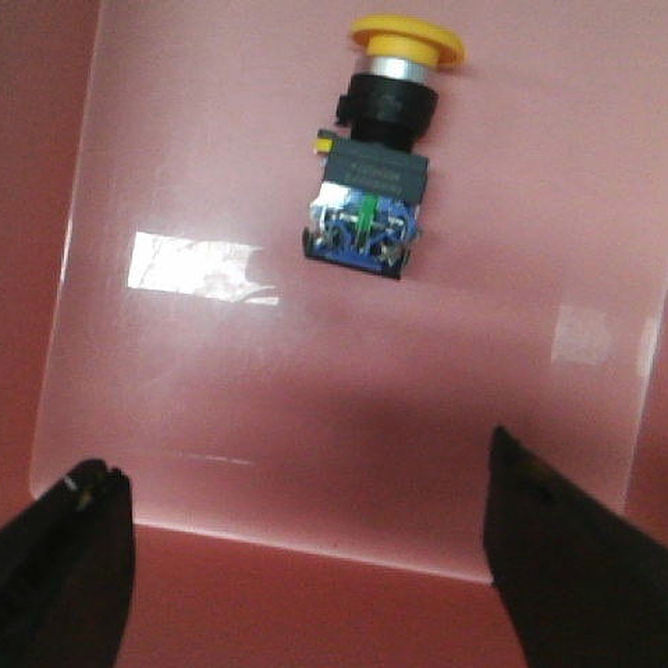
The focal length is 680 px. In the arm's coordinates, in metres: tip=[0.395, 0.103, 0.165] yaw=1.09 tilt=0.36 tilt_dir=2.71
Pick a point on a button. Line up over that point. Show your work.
Button: pixel (380, 153)
Going straight down, the gripper lands at: (311, 403)
Offset right in the picture ≈ 0.024 m
Offset up in the picture ≈ 0.084 m
Picture right, in the arm's axes = (cos(yaw), sin(yaw)) = (cos(1.09), sin(1.09)) = (0.462, 0.887)
Picture up, in the arm's axes = (-sin(yaw), cos(yaw)) = (-0.887, 0.462)
Move = offset right × picture right + offset up × picture up = 0.024 × (0.462, 0.887) + 0.084 × (-0.887, 0.462) = (-0.063, 0.060) m
New position = tip + move = (0.395, 0.103) + (-0.063, 0.060) = (0.332, 0.163) m
Length of the move = √((-0.063)² + 0.060²) = 0.087 m
Lined up before moving (within 0.02 m)? 0.087 ≥ 0.02, so no
